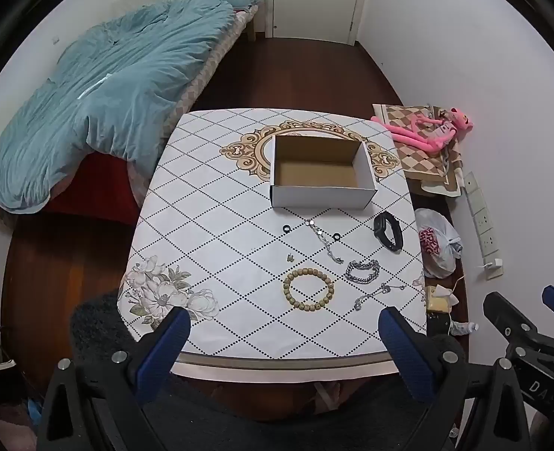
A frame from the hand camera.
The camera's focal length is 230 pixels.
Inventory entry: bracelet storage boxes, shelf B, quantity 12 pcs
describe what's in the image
A wrist-camera view of a white patterned table holding an open box, a beaded bracelet, some chains, a black band and a few tiny items, with a bed and a pink plush toy in the background.
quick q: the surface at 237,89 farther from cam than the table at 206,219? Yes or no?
yes
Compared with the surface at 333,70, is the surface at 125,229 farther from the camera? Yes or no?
no
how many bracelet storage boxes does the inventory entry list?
The entry lists 12 pcs.
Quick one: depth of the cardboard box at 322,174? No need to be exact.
46 centimeters
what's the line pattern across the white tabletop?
diamond grid of thin dark lines
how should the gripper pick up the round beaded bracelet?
Pinch it gently by a bead or two and lift slowly so the string isn't strained.
